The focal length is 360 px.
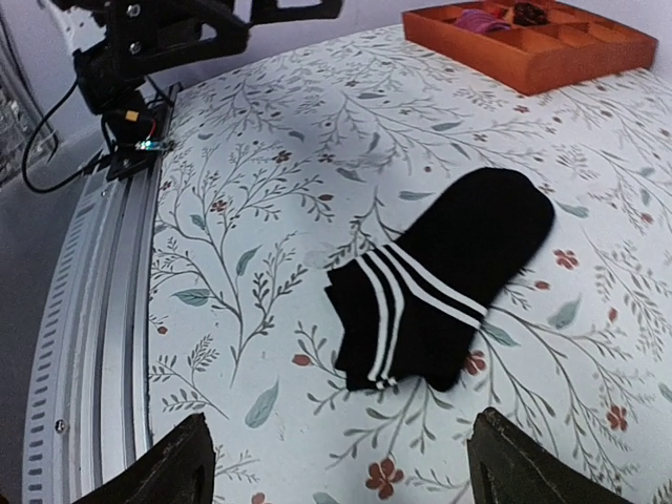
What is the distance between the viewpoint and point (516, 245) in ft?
0.682

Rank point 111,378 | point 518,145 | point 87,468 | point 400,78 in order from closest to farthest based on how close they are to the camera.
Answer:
1. point 87,468
2. point 111,378
3. point 518,145
4. point 400,78

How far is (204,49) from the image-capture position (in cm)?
14.2

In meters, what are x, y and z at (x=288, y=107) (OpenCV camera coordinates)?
(-0.059, -0.169, 0.400)

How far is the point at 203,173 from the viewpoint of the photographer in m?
0.341

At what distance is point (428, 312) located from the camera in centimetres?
18.7

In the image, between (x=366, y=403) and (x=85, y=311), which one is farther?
(x=85, y=311)

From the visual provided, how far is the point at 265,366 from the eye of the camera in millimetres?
192

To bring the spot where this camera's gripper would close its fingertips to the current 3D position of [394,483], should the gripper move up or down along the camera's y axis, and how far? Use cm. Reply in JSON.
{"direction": "down", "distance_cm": 5.5}

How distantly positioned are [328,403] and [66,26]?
48.7cm

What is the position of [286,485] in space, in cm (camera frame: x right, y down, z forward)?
(-2.5, 11.4, 14.6)

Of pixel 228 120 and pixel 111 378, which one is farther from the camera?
pixel 228 120

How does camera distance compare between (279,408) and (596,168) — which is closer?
(279,408)

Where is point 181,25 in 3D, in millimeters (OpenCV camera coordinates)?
(-93, -132, 169)

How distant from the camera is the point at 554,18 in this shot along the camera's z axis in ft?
1.440

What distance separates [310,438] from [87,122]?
72.9cm

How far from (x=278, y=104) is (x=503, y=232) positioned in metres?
0.316

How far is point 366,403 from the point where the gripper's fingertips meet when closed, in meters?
0.080

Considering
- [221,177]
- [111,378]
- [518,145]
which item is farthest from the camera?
[221,177]

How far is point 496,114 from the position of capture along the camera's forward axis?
31.6 cm

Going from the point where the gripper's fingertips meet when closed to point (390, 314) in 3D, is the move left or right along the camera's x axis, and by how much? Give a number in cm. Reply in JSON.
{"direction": "right", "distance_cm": 2.7}

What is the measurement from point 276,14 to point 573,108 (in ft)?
1.029

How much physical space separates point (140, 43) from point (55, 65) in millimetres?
594

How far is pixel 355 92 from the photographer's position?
15.51 inches

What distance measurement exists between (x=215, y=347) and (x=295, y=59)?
49.1cm

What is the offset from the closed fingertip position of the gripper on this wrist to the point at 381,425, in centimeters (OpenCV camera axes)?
(2.0, 3.3, 6.6)

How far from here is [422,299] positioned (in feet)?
0.635
